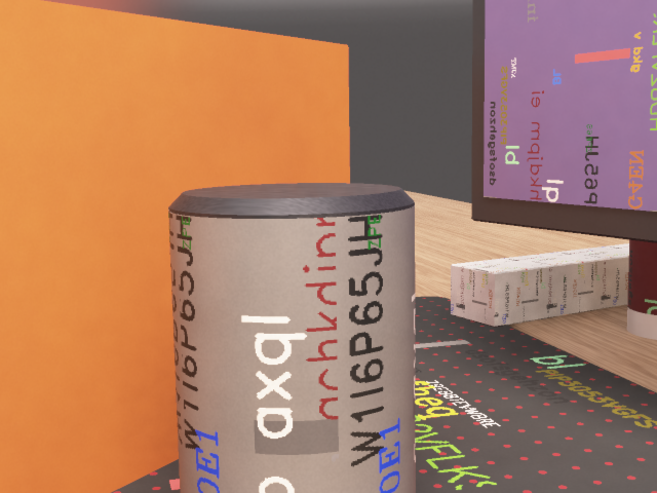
### Figure out whether the spot at (136, 183) or the box at (540, 286) is nearer the camera.
spot at (136, 183)

### Work out how far the spot at (389, 242) is from the camera's viewpoint. [centimetres] Just the number.
23.6

### Give the depth of the spot at (253, 286) relative to the camera. [centimetres] Just the number.
22.6

### Is it the spot at (579, 315) or the spot at (310, 318) that's closer to the camera?
spot at (310, 318)

### The spot at (158, 384) — depth? [centimetres] Just the number.
32.4

